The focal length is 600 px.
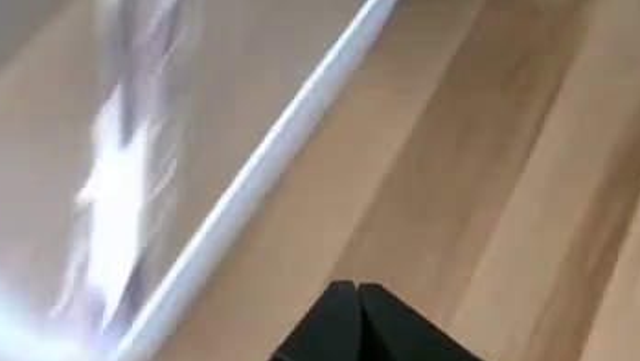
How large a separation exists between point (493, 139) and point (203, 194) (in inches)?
4.42

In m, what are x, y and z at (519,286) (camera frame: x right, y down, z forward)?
(0.069, 0.037, 0.208)

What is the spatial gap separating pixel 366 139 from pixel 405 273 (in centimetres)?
5.3

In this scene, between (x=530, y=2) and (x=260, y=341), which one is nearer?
(x=260, y=341)

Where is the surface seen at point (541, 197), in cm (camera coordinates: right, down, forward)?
(8.2, 0.7, 22.4)

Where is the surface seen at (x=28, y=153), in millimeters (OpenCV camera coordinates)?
(-101, -9, 203)

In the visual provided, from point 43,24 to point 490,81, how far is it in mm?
175

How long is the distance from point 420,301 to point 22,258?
5.15 inches

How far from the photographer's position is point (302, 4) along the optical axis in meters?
0.246

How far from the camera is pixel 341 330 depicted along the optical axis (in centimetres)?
8.2

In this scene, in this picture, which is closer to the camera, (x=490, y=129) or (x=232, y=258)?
(x=232, y=258)

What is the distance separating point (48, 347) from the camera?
17.6 cm

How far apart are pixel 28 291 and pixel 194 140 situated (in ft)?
0.245

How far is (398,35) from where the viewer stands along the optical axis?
24.7cm

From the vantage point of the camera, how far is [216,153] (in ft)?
0.697

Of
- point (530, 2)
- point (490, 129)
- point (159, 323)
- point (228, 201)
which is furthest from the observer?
point (530, 2)

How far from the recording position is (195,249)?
0.196m

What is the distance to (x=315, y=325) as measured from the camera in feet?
0.277

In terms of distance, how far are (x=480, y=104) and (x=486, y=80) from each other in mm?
12

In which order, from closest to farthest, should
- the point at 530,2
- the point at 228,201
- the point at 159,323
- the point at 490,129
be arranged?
the point at 159,323, the point at 228,201, the point at 490,129, the point at 530,2

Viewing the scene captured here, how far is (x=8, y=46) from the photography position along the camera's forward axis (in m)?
0.216

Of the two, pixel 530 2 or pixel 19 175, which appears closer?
pixel 19 175

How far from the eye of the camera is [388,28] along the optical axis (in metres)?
0.249
